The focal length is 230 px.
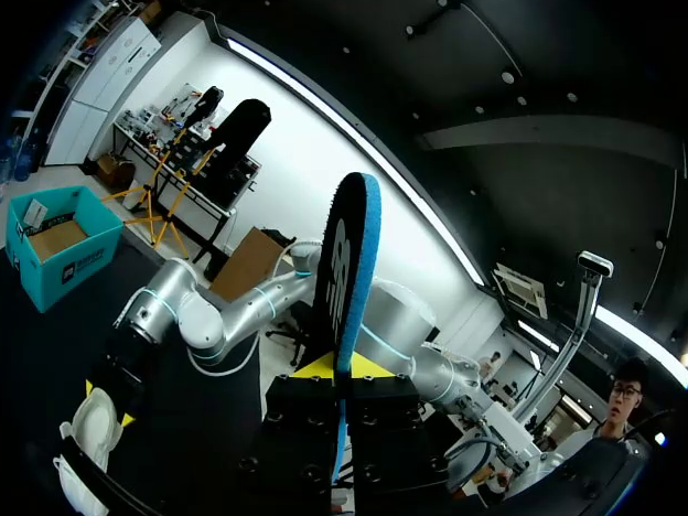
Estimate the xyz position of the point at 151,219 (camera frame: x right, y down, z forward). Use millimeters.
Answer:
(-2095, -431, 1874)

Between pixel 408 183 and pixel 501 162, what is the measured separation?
4.384ft

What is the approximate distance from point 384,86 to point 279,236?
2510mm

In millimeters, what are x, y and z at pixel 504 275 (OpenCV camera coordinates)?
(2421, 243, 2910)

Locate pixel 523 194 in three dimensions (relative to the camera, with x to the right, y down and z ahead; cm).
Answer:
(228.1, -82.6, 224.4)

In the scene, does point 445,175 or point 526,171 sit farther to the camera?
point 445,175

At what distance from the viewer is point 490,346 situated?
14.965ft

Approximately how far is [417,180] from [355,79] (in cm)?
168.9

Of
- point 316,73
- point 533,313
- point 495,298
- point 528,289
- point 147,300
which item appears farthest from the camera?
point 495,298

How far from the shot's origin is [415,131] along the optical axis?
2738 millimetres

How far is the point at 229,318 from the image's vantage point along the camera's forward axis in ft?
1.43

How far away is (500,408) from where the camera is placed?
431mm

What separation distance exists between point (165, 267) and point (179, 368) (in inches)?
12.01

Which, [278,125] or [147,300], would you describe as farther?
[278,125]

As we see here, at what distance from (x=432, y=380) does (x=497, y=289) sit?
14.640 ft

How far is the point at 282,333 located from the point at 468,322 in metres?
3.85

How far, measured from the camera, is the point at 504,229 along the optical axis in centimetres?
326.7

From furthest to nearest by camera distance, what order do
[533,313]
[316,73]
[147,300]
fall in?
[533,313], [316,73], [147,300]

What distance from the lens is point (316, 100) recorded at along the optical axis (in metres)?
2.48

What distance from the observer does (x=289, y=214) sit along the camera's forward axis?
10.037 ft

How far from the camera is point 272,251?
2349 mm

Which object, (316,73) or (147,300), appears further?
(316,73)

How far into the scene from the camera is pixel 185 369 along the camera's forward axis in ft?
1.61
